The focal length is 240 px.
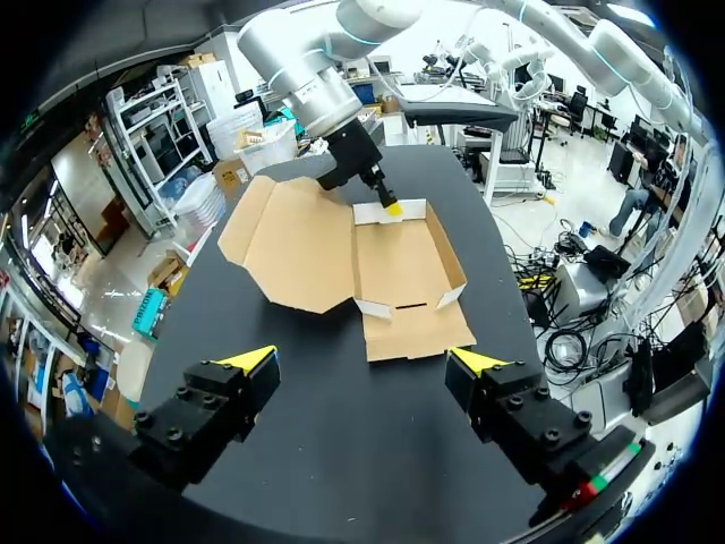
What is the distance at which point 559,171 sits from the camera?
6.347 ft

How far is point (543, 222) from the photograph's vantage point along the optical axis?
146.2 centimetres

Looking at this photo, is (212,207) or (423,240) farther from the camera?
(212,207)

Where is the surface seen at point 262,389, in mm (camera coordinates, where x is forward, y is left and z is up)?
(86, 44, -53)

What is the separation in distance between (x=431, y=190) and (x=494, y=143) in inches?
45.40

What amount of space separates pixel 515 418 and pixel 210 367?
10.1cm

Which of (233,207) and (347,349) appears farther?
(233,207)

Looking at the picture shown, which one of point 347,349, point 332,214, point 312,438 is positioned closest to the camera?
point 312,438

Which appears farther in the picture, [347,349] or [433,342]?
[347,349]

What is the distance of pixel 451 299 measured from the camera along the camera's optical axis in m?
0.32

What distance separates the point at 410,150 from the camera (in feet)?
2.20

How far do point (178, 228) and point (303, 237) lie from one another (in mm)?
2943

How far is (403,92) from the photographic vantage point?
57.02 inches

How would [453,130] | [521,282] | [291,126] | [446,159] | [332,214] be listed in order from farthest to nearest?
[453,130]
[291,126]
[521,282]
[446,159]
[332,214]

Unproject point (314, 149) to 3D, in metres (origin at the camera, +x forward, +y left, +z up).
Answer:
(1.324, 0.308, 0.721)

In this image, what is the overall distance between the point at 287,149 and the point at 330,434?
1434 millimetres

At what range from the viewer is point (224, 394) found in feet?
0.20

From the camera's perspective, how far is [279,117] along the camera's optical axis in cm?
136.5

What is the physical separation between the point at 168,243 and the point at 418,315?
3.01 m

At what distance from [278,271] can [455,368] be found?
0.690 ft

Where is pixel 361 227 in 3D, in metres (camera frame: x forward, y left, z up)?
(0.445, 0.005, 0.073)

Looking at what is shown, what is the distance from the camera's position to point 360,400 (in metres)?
0.26

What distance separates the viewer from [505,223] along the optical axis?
150.1cm
